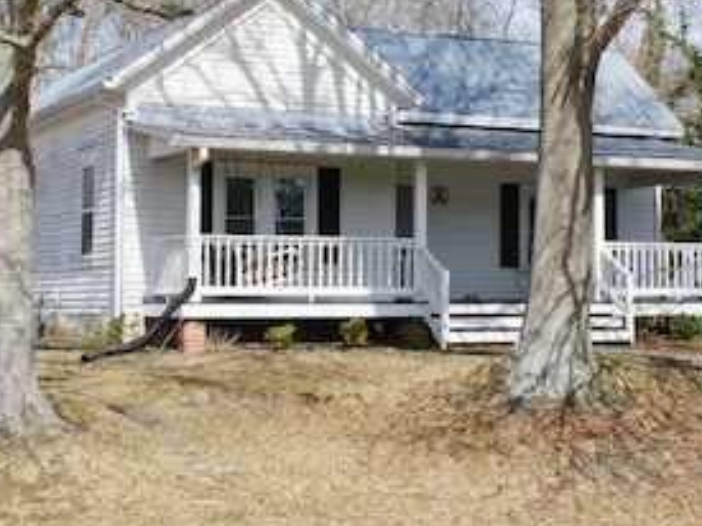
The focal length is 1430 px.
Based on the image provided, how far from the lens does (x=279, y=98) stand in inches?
949

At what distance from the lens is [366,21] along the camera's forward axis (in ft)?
131

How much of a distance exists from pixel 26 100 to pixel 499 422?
5.72 meters

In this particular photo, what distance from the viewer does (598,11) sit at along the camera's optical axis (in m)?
15.0

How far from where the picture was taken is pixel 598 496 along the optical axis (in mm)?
13032

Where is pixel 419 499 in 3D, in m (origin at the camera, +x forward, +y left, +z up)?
(12.98, -0.62, -2.11)

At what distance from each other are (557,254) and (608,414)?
5.87 ft

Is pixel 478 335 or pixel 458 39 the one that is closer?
pixel 478 335

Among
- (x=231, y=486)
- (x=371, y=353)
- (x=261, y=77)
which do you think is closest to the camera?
(x=231, y=486)

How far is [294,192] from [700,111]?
18.0m

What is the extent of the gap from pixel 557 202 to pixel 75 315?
37.4 ft

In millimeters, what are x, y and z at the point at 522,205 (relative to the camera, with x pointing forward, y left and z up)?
(25962, -3123, 1045)

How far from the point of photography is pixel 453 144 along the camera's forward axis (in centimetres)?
2277

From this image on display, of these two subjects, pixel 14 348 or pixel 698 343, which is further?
pixel 698 343

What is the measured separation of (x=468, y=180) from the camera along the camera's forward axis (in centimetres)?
2544

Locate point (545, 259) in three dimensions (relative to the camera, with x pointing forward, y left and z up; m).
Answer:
(15.44, -2.10, 0.04)

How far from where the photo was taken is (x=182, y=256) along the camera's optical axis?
21.4m

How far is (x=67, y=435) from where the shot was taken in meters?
13.5

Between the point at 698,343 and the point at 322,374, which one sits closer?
the point at 322,374

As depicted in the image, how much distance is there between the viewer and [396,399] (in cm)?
1646

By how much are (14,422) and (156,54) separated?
10.6 m

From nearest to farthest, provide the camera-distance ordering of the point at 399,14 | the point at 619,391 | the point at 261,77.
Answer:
the point at 619,391
the point at 261,77
the point at 399,14

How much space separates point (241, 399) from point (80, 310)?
8608 millimetres
